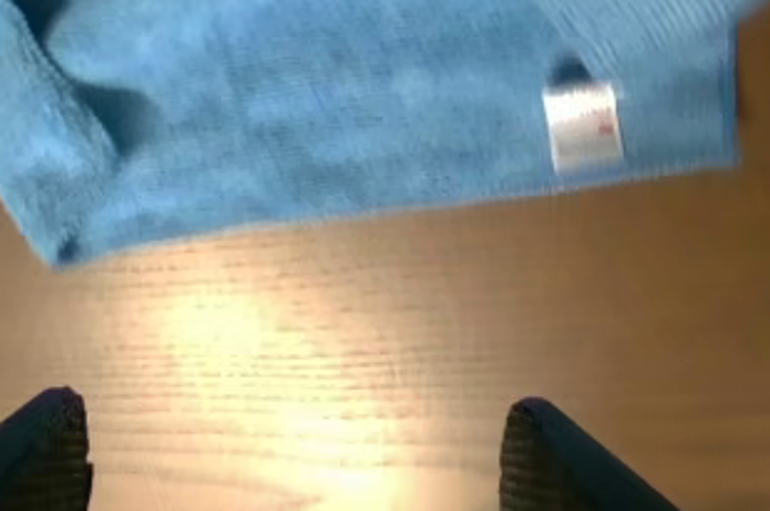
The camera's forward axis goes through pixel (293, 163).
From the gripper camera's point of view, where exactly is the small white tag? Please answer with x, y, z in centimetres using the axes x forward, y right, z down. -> (24.5, 8.7, -1.7)
